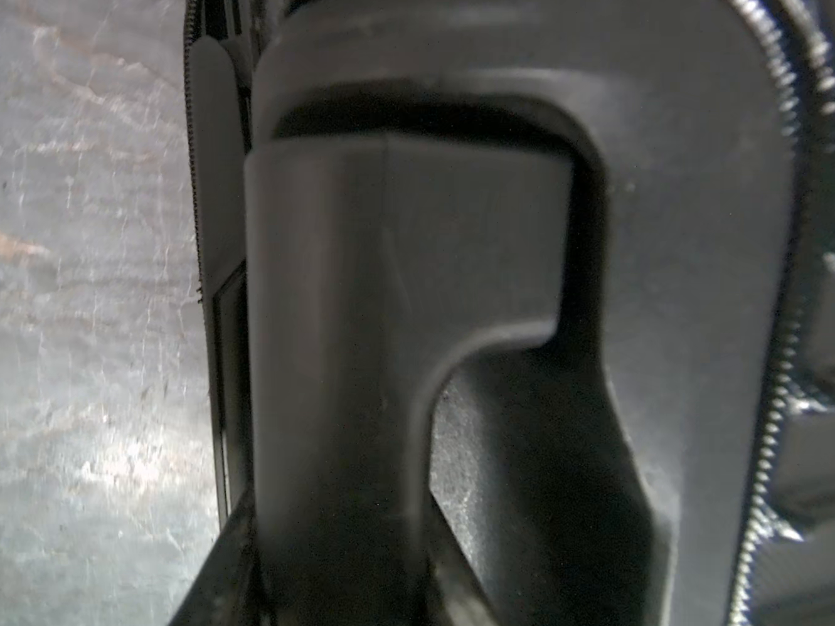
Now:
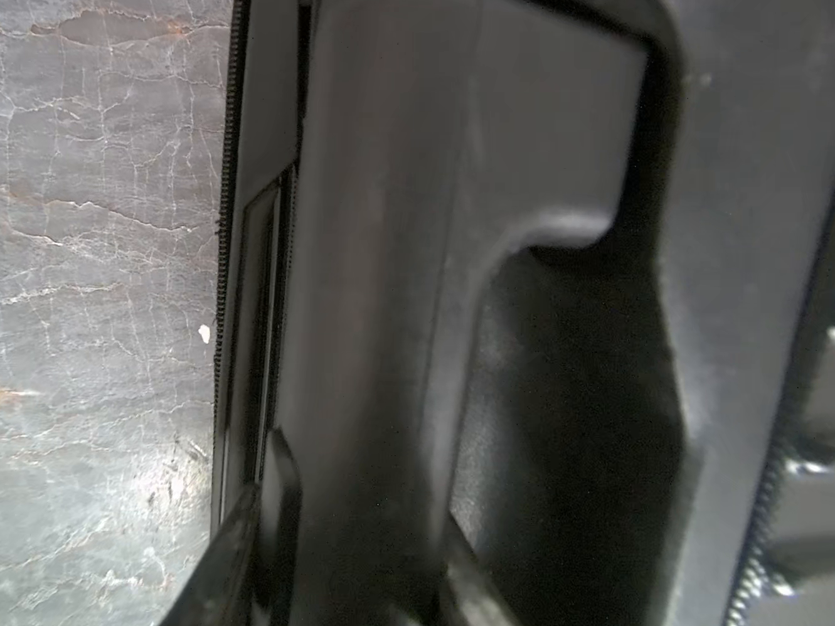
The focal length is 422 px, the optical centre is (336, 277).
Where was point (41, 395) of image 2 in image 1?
[51, 255]
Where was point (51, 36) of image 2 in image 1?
out of view
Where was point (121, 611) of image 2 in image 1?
[91, 512]
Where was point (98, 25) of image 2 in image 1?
out of view
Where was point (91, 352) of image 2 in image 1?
[111, 220]
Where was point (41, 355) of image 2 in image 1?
[58, 213]
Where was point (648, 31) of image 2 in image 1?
moved
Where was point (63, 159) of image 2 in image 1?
[119, 15]
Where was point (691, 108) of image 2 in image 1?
moved
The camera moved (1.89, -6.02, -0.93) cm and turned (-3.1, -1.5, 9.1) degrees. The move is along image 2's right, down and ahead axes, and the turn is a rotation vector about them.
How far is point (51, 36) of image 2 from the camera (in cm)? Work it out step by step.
In image 1: out of view, so can't triangulate
Estimated depth ≈ 21.3 cm
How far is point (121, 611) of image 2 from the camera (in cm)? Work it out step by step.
In image 1: (91, 512)
Lens distortion: small, but non-square pixels can throw off triangulation
Estimated depth ≈ 25.5 cm
